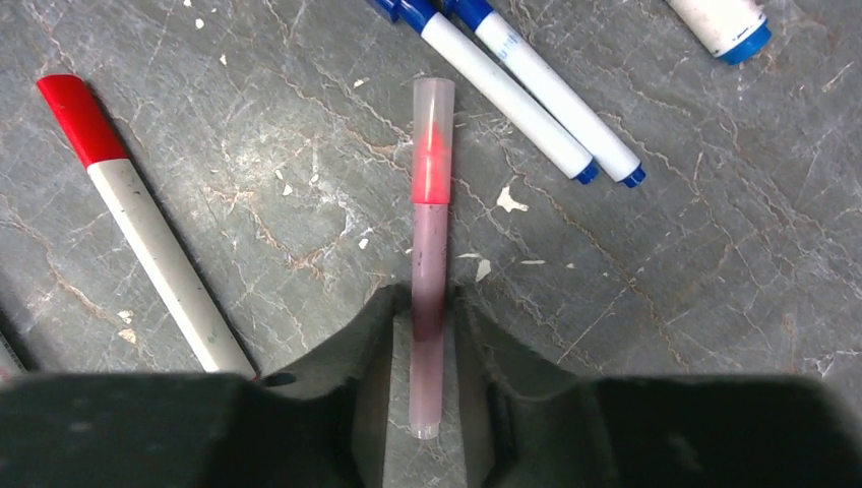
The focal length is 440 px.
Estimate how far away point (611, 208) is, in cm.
15.0
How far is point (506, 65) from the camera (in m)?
0.140
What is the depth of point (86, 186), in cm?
15.0
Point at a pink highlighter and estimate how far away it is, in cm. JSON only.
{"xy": [432, 88], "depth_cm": 13.9}
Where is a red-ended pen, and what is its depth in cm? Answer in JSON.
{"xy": [90, 134], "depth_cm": 13.9}
